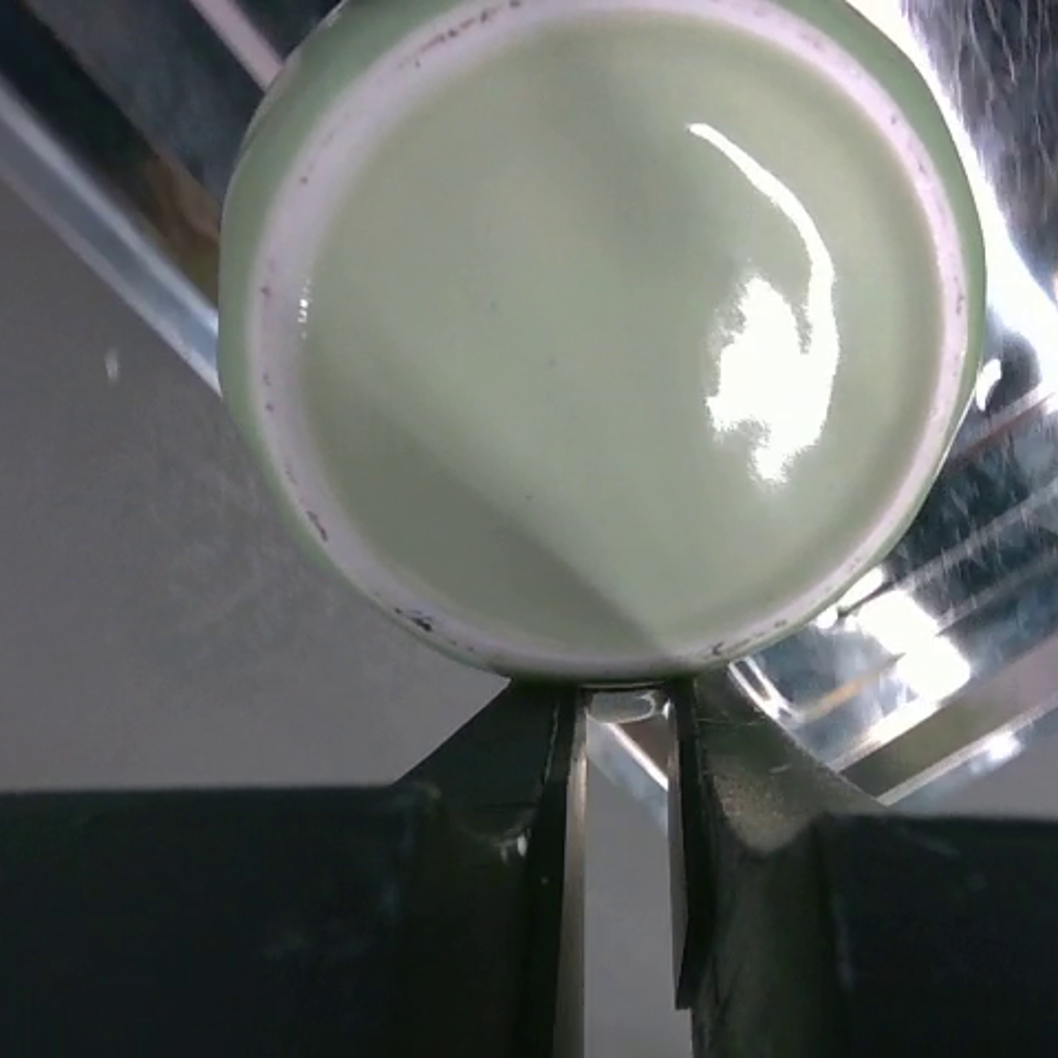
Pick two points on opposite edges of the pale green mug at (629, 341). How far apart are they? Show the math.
Real size ≈ 7.5 cm
Edges: (221, 341), (979, 341)
Size in pixels = 979 - 221 = 758 px
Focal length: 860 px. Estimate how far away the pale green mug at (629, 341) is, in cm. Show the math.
Distance from the camera = focal length * real size / size in pixels = 860 * 7.5 / 758 = 8.5 cm
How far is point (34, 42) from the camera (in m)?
0.136
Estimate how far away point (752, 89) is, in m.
0.074
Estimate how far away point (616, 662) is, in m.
0.099
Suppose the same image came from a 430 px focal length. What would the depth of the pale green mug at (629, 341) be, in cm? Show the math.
Distance from the camera = focal length * real size / size in pixels = 430 * 7.5 / 758 = 4.3 cm
